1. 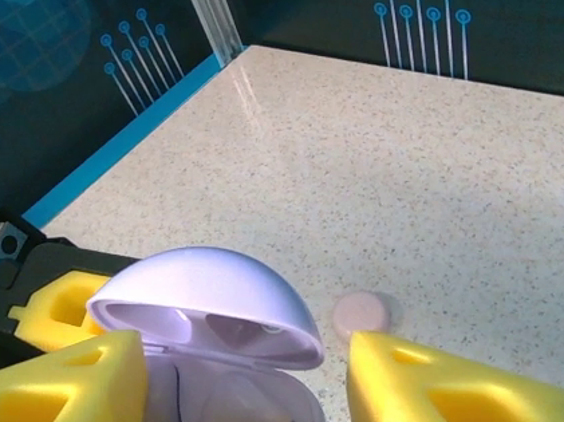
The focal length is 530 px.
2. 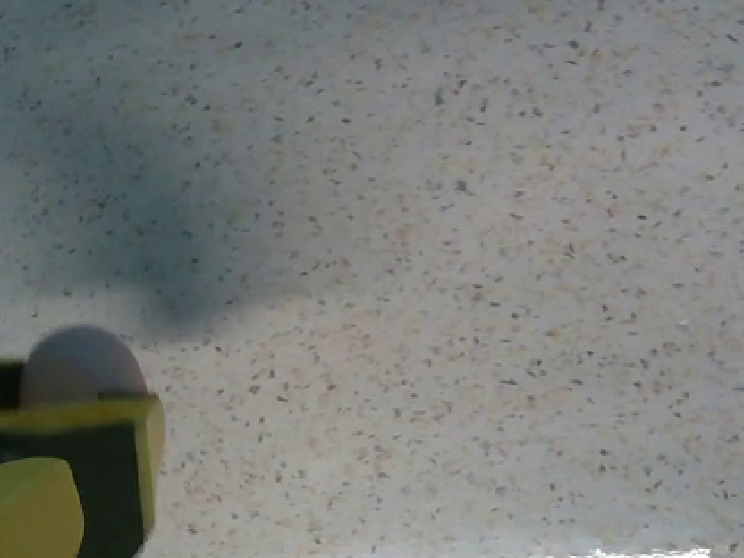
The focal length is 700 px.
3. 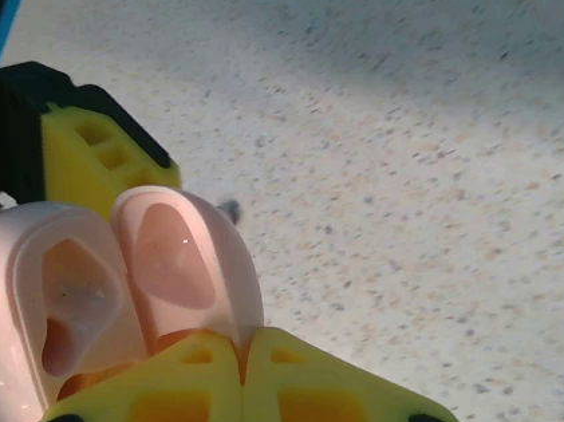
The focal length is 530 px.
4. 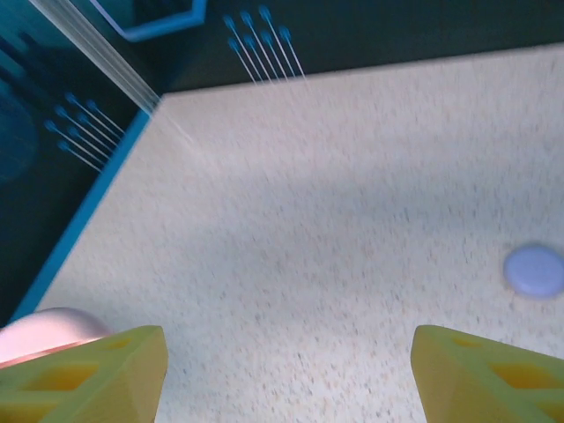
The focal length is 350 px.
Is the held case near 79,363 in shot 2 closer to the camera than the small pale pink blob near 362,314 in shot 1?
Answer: yes
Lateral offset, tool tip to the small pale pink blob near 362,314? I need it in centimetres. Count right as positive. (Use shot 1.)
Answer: +10.4
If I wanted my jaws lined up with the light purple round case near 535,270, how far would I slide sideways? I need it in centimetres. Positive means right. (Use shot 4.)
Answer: +22.3
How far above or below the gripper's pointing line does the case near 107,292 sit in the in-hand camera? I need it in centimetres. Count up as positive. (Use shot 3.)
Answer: +1.1
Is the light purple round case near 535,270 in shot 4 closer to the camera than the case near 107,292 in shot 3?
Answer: no
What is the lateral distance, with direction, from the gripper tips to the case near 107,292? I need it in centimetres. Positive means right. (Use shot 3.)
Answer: -2.4
